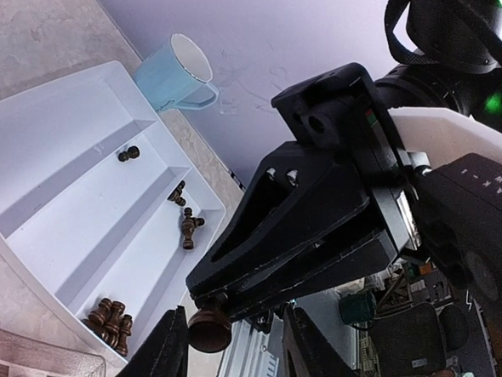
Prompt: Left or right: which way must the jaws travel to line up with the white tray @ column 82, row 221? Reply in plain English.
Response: Going by the photo, left.

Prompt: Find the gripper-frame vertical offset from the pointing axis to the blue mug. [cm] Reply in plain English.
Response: Go 4.6 centimetres up.

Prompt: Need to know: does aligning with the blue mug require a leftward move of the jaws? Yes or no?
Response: yes

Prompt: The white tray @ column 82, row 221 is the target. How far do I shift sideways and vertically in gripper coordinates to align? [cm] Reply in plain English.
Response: It's 14.9 centimetres left and 7.8 centimetres down in the gripper's frame.

